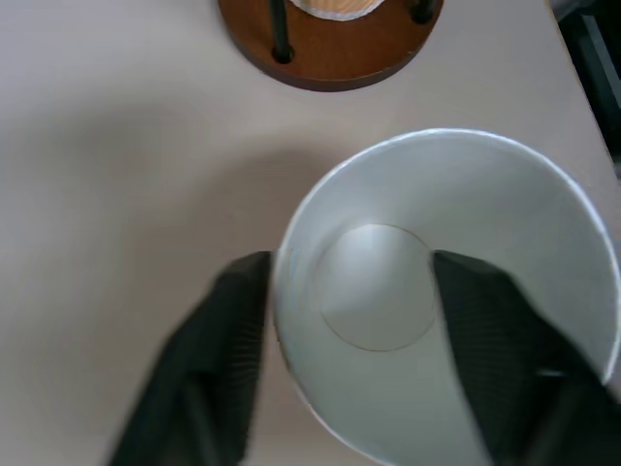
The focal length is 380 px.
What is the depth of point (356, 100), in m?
0.17
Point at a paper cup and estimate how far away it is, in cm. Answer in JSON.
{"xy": [471, 193], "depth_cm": 10.7}
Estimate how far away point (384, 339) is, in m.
0.14
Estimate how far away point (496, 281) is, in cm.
7.7
